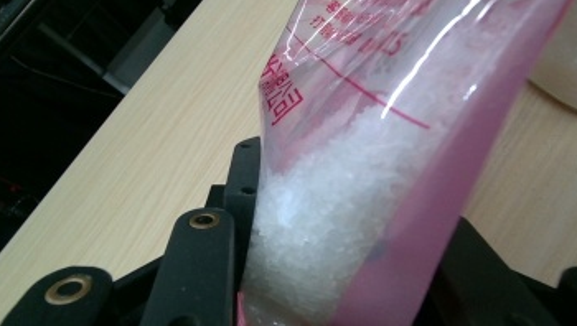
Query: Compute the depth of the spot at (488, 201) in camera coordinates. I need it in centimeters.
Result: 15
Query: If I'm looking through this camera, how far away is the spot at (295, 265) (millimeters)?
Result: 68
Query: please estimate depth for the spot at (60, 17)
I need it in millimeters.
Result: 1463
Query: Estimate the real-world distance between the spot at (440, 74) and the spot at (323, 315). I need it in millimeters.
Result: 47
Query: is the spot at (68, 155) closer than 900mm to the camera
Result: no
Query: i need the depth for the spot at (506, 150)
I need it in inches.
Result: 6
